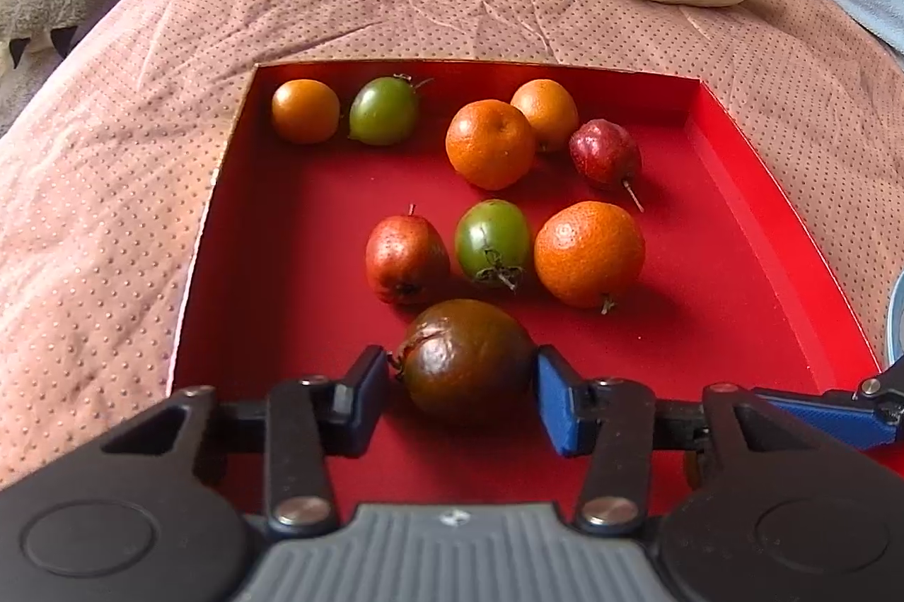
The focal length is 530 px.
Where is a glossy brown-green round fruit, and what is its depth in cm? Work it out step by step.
Pixel: (465, 359)
Opposite edges: (459, 420), (474, 299)
Size in the image = √((474 − 459)² + (420 − 299)²) = 122 px
Real size ≈ 3.5 cm
Distance = focal length × real size / size in the image = 530 × 3.5 / 122 = 15.2 cm
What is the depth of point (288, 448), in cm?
7.5
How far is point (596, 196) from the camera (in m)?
0.237
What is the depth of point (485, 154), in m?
0.214
